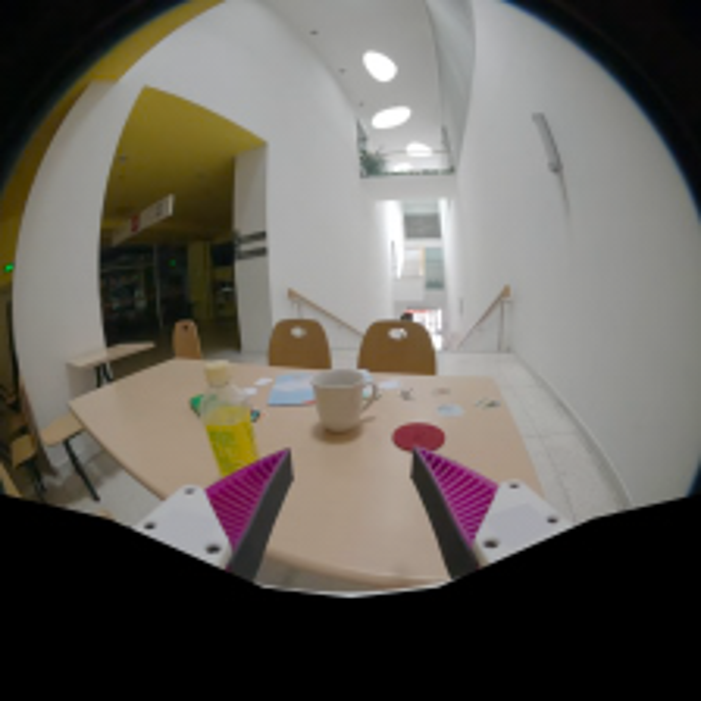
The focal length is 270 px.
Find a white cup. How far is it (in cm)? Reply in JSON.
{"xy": [339, 392], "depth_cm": 42.8}
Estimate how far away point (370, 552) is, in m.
0.222
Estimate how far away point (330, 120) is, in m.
4.685
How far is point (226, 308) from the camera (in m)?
8.140
